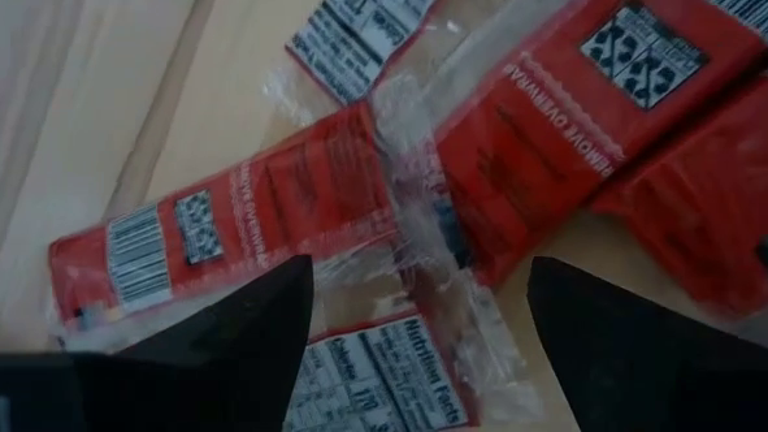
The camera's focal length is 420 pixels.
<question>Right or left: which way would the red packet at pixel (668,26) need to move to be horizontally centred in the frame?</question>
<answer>left</answer>
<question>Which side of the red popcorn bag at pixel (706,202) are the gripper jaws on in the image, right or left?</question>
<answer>left</answer>
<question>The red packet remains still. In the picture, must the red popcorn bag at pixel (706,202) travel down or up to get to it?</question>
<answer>up</answer>
